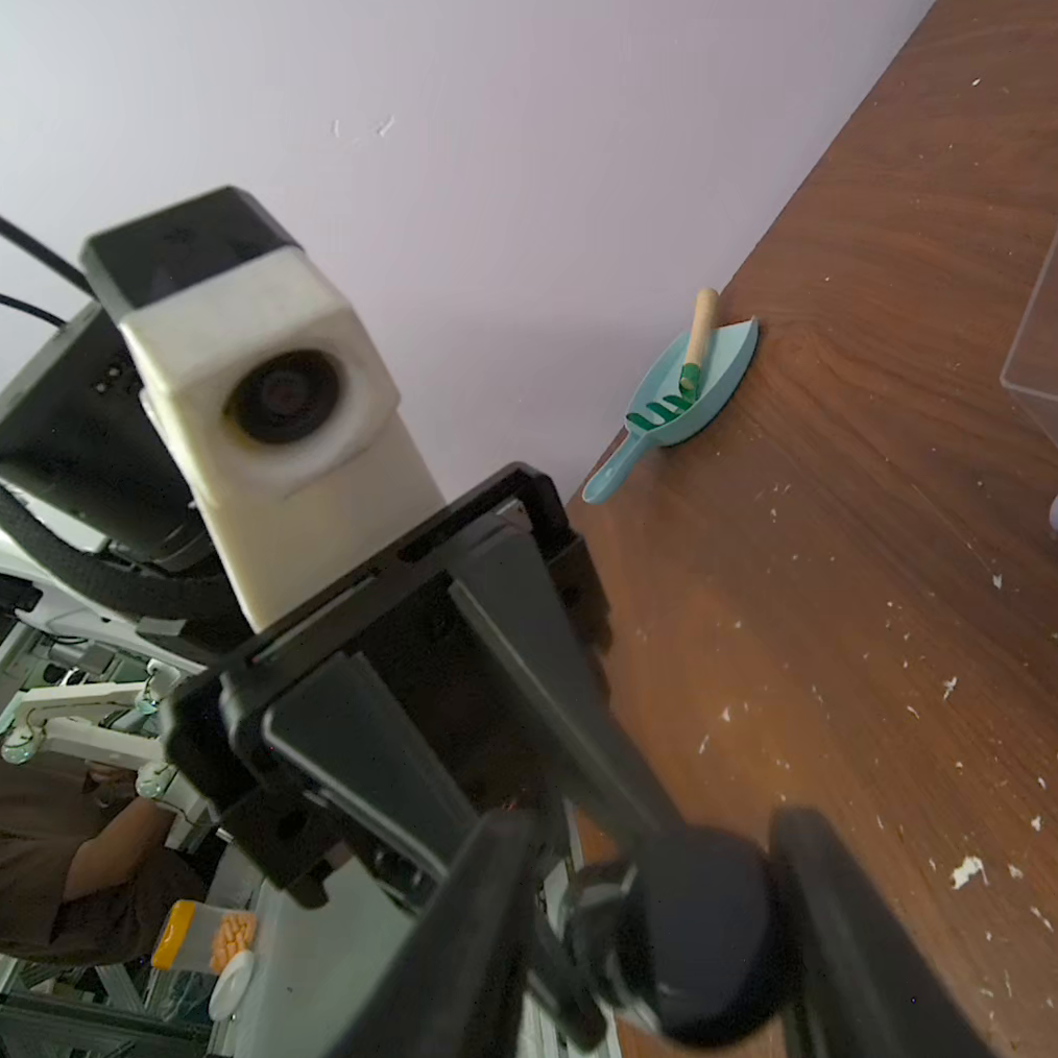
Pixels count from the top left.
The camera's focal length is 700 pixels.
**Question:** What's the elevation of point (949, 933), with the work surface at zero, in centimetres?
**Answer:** Measured up from the work surface, point (949, 933) is at 0.0 centimetres.

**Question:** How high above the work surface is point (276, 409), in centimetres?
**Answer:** Point (276, 409) is 29.4 centimetres above the work surface.

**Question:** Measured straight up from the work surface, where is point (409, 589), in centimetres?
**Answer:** Relative to the work surface, the height of point (409, 589) is 25.1 centimetres.

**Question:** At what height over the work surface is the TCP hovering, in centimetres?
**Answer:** The fingertips are 22.9 centimetres off the work surface.

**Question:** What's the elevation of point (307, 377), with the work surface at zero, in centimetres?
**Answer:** Measured up from the work surface, point (307, 377) is at 29.3 centimetres.

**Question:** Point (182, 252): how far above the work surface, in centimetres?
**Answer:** Relative to the work surface, the height of point (182, 252) is 32.0 centimetres.

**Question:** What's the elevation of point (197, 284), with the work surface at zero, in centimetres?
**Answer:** Relative to the work surface, the height of point (197, 284) is 31.5 centimetres.

